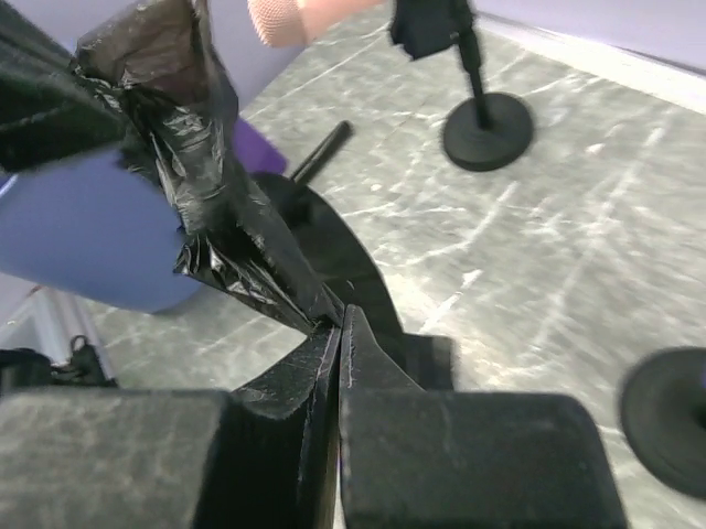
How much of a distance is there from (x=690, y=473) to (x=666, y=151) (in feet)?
0.996

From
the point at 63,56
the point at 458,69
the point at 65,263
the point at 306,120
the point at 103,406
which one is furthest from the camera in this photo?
the point at 306,120

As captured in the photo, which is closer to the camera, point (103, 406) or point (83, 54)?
point (103, 406)

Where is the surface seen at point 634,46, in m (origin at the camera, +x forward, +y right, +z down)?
(0.511, 0.326, -0.257)

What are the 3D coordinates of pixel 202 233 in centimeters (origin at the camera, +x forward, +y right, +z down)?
(17.3, -6.4, -1.2)

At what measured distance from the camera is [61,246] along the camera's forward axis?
41.9 centimetres

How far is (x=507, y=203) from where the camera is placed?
1.580 ft

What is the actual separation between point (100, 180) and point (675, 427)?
54.1 cm

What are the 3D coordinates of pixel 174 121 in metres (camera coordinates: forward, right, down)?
(0.180, -0.078, -0.059)

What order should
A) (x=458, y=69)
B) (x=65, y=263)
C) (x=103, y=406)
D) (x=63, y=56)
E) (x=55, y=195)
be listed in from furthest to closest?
1. (x=458, y=69)
2. (x=65, y=263)
3. (x=55, y=195)
4. (x=63, y=56)
5. (x=103, y=406)

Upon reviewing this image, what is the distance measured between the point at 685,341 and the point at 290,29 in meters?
0.408

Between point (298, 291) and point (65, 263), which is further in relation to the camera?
point (65, 263)

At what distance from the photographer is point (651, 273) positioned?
397 mm

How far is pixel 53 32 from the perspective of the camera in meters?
0.555

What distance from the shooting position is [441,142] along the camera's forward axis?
0.546 meters

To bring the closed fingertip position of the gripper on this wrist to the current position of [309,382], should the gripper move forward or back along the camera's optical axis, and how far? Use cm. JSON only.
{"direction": "back", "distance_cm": 6.7}

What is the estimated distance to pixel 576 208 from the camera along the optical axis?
0.450 metres

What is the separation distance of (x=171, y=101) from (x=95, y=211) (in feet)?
0.986

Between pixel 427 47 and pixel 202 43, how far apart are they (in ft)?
0.835

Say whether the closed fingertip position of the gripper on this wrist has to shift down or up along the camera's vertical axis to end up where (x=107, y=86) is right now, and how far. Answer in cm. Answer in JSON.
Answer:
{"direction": "up", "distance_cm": 9.2}

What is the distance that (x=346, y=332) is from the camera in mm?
115

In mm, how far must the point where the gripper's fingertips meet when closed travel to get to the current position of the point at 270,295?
34

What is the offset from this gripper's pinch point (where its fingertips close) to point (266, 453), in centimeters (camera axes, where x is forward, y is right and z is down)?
(-10.3, -0.5, 0.2)

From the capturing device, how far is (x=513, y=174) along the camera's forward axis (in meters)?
0.494

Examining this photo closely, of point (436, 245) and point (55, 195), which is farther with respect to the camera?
point (436, 245)

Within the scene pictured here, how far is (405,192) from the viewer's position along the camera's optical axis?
540 millimetres

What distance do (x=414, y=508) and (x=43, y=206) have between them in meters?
0.458
